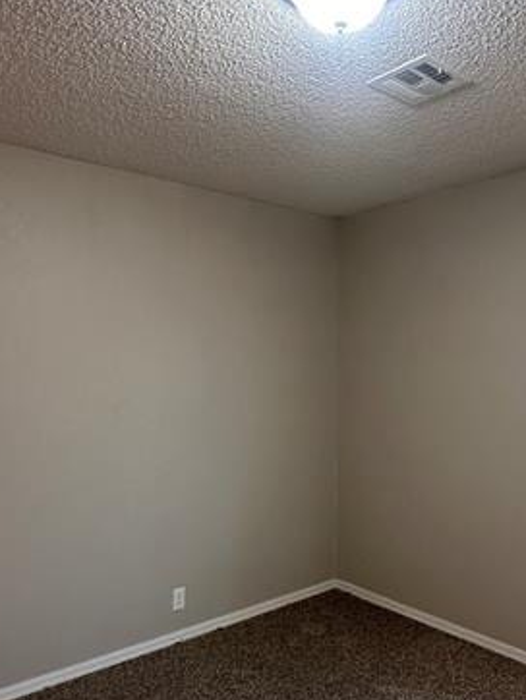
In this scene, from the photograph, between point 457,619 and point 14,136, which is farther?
point 457,619

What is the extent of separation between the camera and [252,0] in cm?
181

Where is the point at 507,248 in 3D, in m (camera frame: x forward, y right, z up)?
(3.26, 1.28, 0.52)

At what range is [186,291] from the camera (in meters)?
3.59

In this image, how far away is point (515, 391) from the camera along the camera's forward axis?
320 centimetres

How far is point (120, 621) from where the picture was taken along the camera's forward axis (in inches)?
130

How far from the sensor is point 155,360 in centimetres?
346

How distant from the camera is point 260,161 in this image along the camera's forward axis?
3.16 meters

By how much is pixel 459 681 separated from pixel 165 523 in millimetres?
1690

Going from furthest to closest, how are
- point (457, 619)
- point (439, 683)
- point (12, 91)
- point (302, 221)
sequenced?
point (302, 221)
point (457, 619)
point (439, 683)
point (12, 91)

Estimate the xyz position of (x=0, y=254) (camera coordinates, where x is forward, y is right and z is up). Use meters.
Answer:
(2.99, -1.16, 0.42)

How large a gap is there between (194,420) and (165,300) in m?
0.68

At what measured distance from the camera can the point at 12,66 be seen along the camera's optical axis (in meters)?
2.27

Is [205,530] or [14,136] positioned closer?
[14,136]

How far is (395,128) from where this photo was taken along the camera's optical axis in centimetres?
271

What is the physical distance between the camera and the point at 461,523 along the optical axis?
3.45 m

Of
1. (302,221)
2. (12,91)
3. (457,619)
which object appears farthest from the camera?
(302,221)

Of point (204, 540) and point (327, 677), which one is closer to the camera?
point (327, 677)

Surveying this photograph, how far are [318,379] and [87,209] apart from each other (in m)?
1.77

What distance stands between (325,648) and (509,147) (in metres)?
2.68

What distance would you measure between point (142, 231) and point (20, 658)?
2.15m

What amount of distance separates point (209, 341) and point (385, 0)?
223 centimetres

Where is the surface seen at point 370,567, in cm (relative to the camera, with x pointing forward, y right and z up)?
(401, 71, -141)
